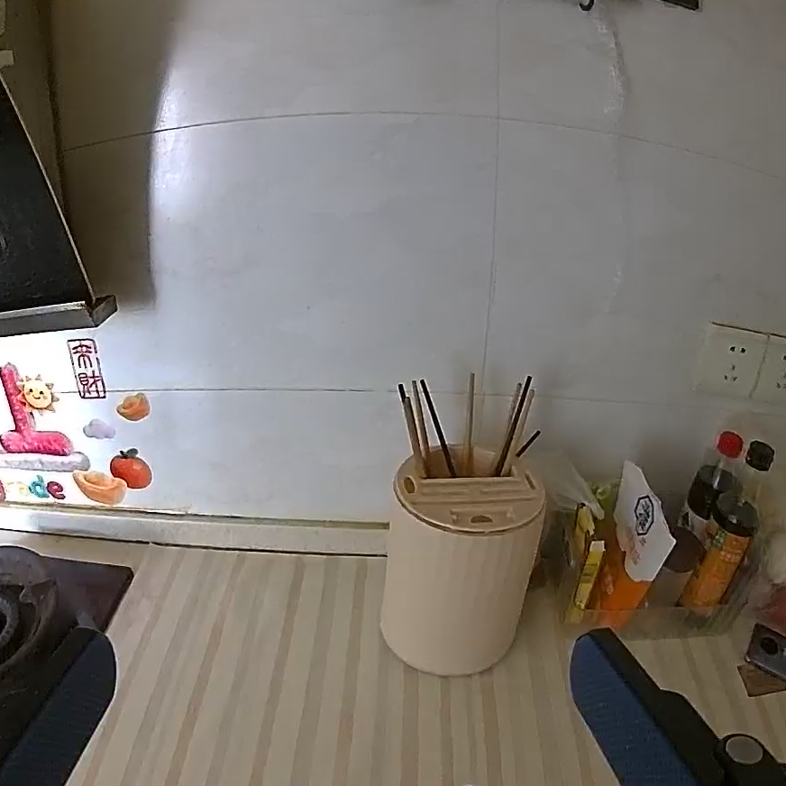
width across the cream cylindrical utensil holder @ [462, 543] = 13.0 cm
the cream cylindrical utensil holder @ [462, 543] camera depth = 44.9 cm
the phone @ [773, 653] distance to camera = 48.1 cm
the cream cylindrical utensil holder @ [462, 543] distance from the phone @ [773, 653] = 43.7 cm
